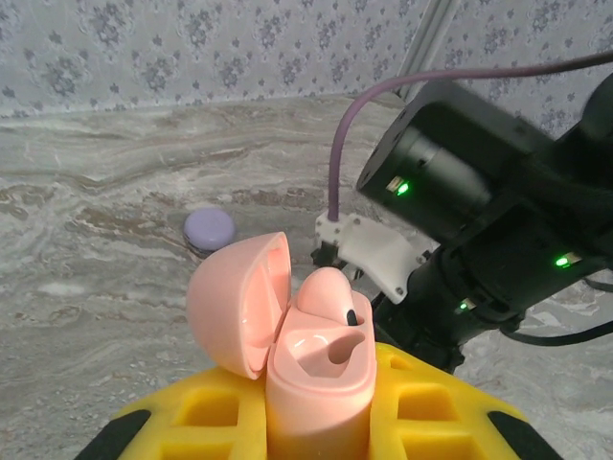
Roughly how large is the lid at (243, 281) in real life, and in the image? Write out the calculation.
Physical span: about 2.5 cm
Opposite edges: (213, 359), (261, 236)
Apparent span = sqrt((261 - 213)^2 + (359 - 236)^2) = 132 px
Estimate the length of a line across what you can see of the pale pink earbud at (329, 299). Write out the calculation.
Physical span: about 1.1 cm
Opposite edges: (324, 318), (339, 270)
Apparent span = sqrt((339 - 324)^2 + (318 - 270)^2) = 50 px
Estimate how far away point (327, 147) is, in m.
0.568
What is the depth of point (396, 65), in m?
0.794
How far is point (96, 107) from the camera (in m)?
0.485
